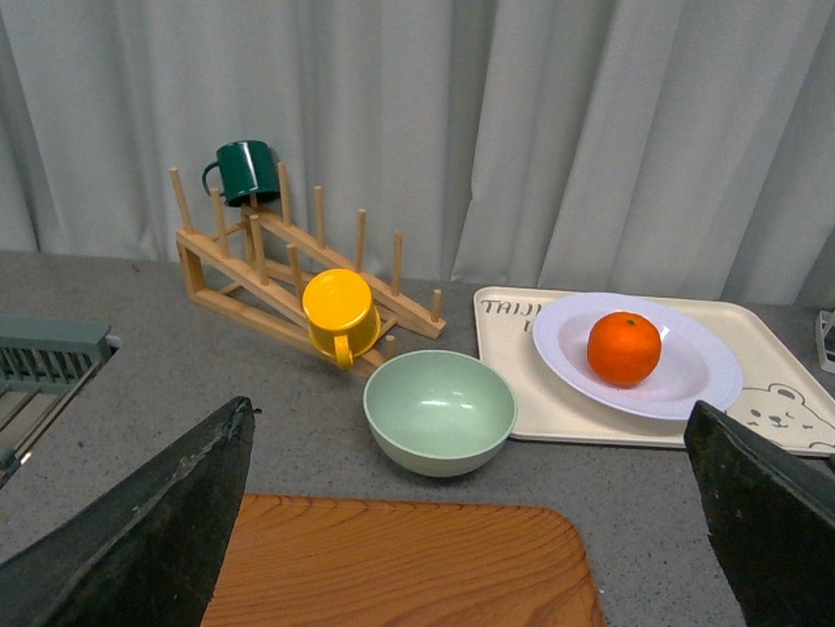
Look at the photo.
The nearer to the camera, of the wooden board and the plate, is the wooden board.
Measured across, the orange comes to 7.3 cm.
